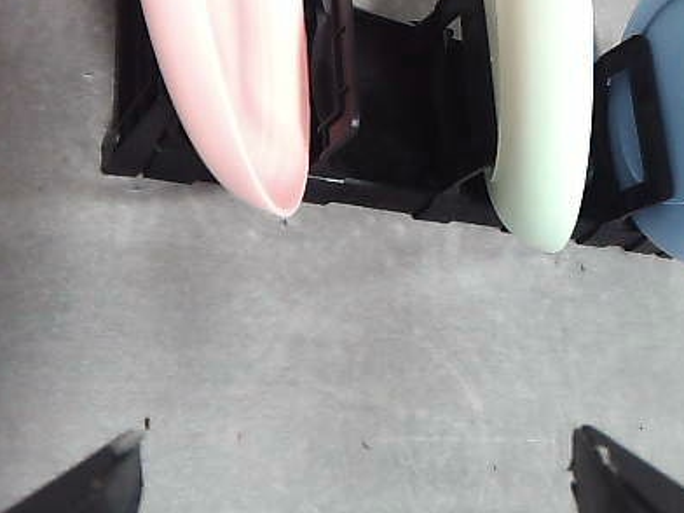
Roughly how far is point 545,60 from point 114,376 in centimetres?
22.1

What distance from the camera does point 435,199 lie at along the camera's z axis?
42.9 centimetres

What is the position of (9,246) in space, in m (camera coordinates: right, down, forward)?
(-0.138, -0.004, 0.334)

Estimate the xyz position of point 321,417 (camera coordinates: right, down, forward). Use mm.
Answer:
(-10, 79, 385)

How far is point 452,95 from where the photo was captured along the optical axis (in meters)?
0.45

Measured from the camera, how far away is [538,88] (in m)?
0.32

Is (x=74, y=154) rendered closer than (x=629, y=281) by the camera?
Yes

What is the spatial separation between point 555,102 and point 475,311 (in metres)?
0.16

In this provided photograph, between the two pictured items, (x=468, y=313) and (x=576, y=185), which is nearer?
(x=576, y=185)

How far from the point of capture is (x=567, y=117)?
12.47 inches

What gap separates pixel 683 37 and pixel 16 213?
358 mm

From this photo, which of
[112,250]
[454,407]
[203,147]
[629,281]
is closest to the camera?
[203,147]

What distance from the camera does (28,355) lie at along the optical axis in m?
0.33

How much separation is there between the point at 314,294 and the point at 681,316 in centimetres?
28.8

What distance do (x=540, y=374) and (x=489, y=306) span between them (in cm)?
5.1

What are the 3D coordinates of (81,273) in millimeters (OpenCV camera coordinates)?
(-113, 7, 346)

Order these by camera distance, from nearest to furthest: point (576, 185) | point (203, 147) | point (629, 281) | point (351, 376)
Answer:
point (203, 147) < point (576, 185) < point (351, 376) < point (629, 281)

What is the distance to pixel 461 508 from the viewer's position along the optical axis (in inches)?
16.16

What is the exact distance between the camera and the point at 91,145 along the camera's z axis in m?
0.36

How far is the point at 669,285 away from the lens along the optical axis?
547 mm

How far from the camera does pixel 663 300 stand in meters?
0.54

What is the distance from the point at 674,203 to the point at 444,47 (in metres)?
0.16

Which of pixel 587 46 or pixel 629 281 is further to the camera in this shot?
pixel 629 281
